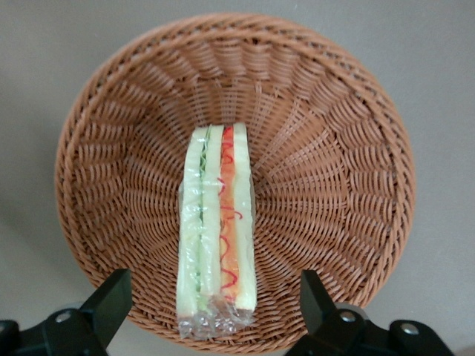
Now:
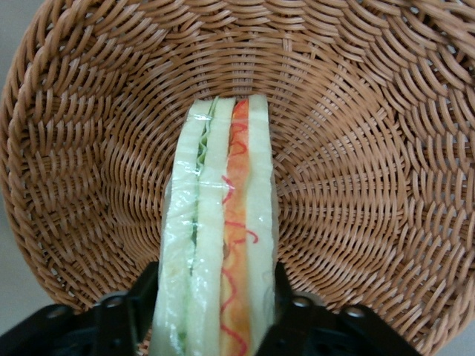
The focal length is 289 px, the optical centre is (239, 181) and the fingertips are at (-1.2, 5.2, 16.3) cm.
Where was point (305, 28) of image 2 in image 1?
[270, 78]
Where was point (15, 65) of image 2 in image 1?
[75, 108]
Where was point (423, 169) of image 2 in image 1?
[356, 171]
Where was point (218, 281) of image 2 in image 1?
[218, 241]
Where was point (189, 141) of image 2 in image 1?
[193, 155]
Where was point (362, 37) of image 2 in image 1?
[306, 85]
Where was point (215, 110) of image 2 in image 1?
[210, 134]
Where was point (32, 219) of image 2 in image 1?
[76, 217]
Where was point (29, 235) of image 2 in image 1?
[74, 228]
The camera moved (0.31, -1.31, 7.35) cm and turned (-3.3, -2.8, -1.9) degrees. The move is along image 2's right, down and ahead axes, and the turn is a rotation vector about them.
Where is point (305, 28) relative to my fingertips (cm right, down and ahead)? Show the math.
In image 1: (270, 78)
Lens distortion: small
Without the rotation = (270, 78) rotated by (3.3, 2.8, 1.9) degrees = (289, 59)
Disparity in y = 59 − 28 = 31 px
Pixels from centre = 59 − 181 = -122 px
Depth = (focal length × move down − pixels from centre × move ahead) / disparity = (289 × (-1.31) − (-122) × 7.35) / 31 = (-378.59 − (-896.7)) / 31 = 518.11 / 31 = 16.7 cm
Right of the camera ≈ 3.8 cm
Down from the camera ≈ -9.0 cm
Offset = (right, down, depth) − fingertips = (3.8, -9.0, 16.7) − (-1.2, 5.2, 16.3) = (5.0, -14.2, 0.4) cm
Would closing now pinch that exact spot? no
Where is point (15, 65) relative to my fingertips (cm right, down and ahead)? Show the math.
In image 1: (75, 108)
Lens distortion: small
Without the rotation = (75, 108) rotated by (3.3, 2.8, 1.9) degrees = (93, 87)
Disparity in x = 93 − 15 = 78 px
Pixels from centre = 93 − 239 = -146 px
Depth = (focal length × move right − pixels from centre × move ahead) / disparity = (289 × 0.31 − (-146) × 7.35) / 78 = (89.59 − (-1073.1)) / 78 = 1162.69 / 78 = 14.9 cm
Right of the camera = (x − centre x) × depth / focal length = (15 − 239) × 14.9 / 289 = -11.5 cm
Down from the camera = (y − centre y) × depth / focal length = (65 − 181) × 14.9 / 289 = -6.0 cm
Offset = (right, down, depth) − fingertips = (-11.5, -6.0, 14.9) − (-1.2, 5.2, 16.3) = (-10.3, -11.2, -1.4) cm
Would closing now pinch that exact spot? no
